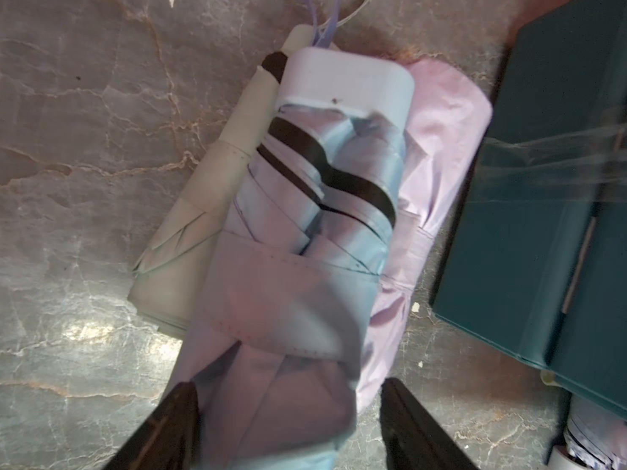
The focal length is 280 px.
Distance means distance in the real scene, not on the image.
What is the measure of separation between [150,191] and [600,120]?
0.763 feet

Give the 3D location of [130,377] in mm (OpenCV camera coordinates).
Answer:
(-101, 73, 148)

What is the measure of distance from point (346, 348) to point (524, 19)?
27.0 cm

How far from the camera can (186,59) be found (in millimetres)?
142

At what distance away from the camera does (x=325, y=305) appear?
0.094m

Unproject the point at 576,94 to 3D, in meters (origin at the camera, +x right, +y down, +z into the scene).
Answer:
(0.144, -0.073, 0.171)

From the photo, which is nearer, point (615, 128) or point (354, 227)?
point (354, 227)

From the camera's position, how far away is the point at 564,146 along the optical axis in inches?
6.65

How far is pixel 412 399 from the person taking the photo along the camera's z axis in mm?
86

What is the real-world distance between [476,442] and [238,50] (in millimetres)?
337

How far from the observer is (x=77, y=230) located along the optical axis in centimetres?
13.2

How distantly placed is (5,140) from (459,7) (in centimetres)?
27.5

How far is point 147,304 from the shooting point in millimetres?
120

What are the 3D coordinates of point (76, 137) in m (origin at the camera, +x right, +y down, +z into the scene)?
(-0.115, -0.044, 0.127)

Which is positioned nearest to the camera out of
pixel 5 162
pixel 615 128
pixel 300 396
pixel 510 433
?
pixel 300 396

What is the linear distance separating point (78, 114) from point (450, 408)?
1.029ft

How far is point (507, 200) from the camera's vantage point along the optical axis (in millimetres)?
187

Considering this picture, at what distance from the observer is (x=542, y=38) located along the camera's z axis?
0.202m

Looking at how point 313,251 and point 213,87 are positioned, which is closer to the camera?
point 313,251

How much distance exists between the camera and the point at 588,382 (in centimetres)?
13.5

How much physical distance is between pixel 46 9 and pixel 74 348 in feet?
0.499

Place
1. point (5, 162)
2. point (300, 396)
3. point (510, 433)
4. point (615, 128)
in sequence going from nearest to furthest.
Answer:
point (300, 396) → point (5, 162) → point (615, 128) → point (510, 433)

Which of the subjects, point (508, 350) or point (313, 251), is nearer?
point (313, 251)
